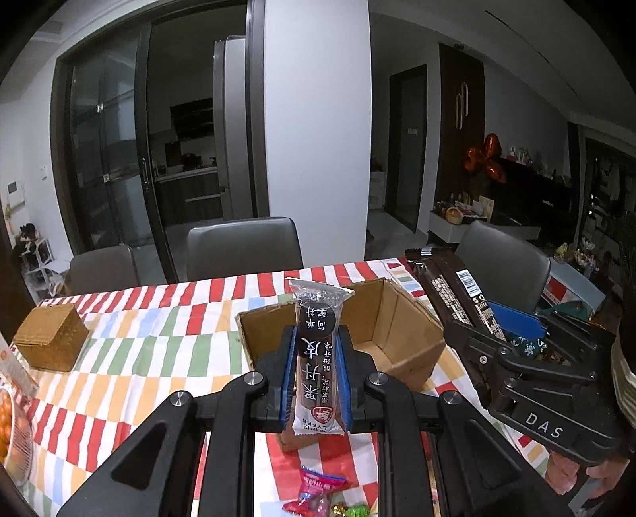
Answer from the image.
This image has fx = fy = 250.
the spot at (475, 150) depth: 189.8 cm
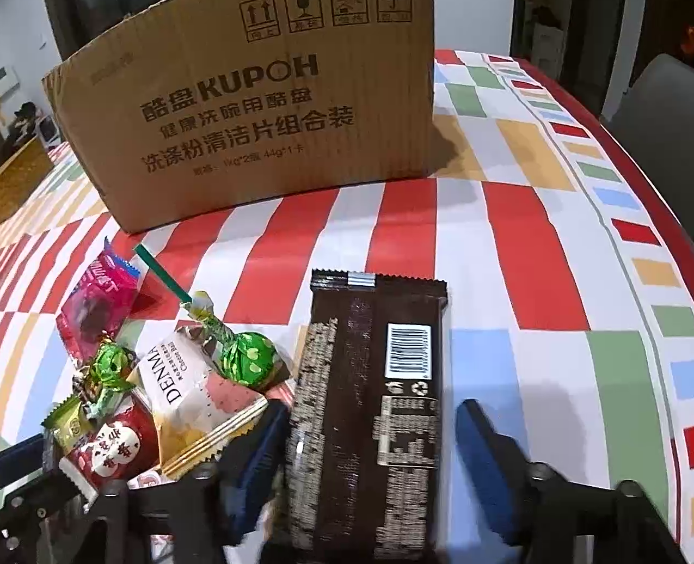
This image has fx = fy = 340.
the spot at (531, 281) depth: 15.3 cm
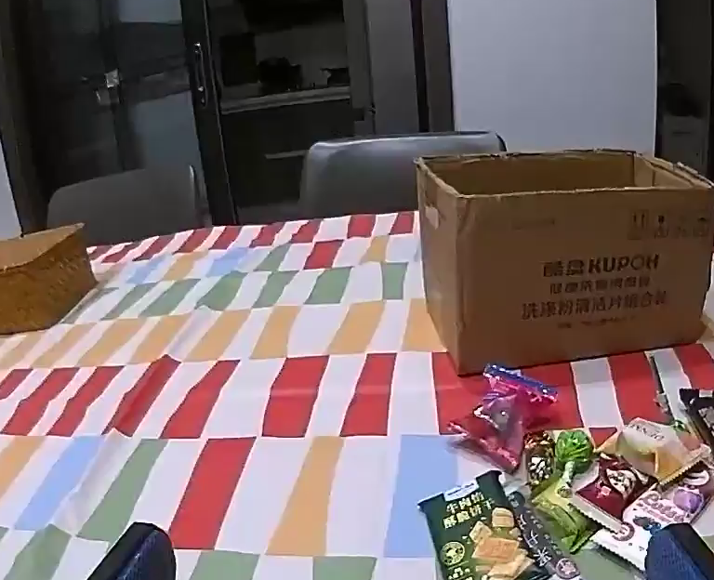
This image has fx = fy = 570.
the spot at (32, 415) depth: 47.6 cm
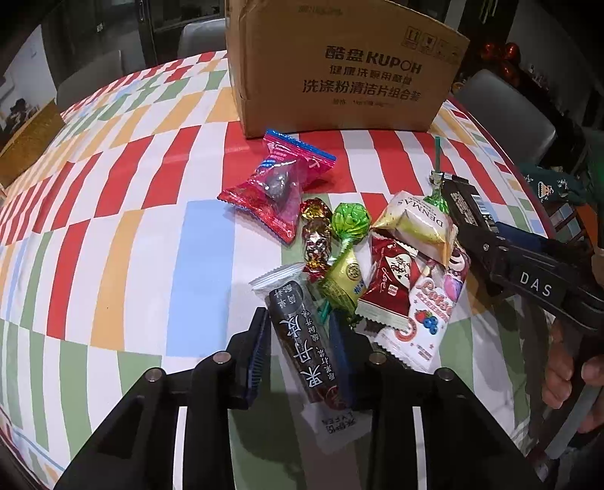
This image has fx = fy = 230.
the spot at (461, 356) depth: 12.0 cm
